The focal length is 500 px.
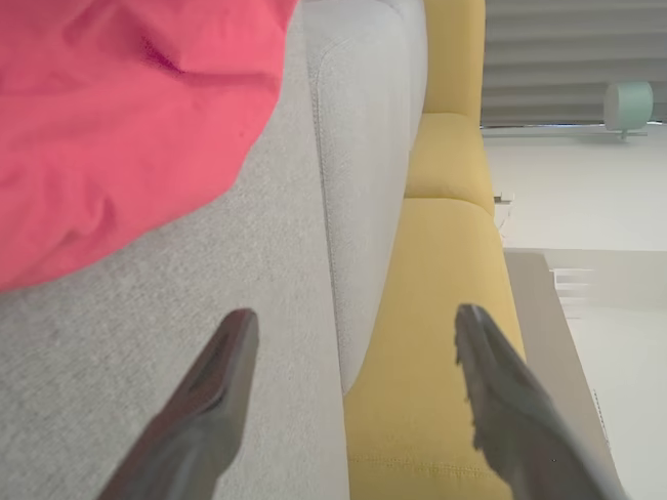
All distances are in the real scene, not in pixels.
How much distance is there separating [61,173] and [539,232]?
7.261 feet

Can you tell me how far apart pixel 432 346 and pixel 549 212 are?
155.8 centimetres

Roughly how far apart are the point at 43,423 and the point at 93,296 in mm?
38

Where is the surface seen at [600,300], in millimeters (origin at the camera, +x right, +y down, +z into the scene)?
(1112, 210, 2025)

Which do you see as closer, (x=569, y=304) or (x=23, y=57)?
(x=23, y=57)

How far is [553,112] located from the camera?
3.523 meters

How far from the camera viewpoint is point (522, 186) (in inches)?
101.84

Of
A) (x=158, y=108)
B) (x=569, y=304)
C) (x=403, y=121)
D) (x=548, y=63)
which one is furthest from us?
(x=548, y=63)

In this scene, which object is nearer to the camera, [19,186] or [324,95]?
[19,186]

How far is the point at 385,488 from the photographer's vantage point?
2.579 feet

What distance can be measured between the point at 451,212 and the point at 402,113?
19.01 inches

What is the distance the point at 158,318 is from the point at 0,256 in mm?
84

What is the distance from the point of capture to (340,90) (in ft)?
2.084

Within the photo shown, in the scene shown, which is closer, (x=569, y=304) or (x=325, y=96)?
(x=325, y=96)

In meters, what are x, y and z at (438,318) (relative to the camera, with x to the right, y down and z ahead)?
(0.229, 0.150, 1.083)

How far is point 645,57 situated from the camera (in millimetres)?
3268

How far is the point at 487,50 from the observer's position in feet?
11.245

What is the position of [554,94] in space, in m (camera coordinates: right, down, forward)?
(1.539, -1.081, 3.474)

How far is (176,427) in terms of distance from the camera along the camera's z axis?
75mm

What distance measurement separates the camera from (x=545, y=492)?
6.4cm

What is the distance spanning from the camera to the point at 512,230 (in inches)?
84.99

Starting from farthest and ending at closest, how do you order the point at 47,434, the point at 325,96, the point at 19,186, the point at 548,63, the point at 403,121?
the point at 548,63 > the point at 403,121 > the point at 325,96 > the point at 47,434 > the point at 19,186

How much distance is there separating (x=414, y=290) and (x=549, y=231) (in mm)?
1193
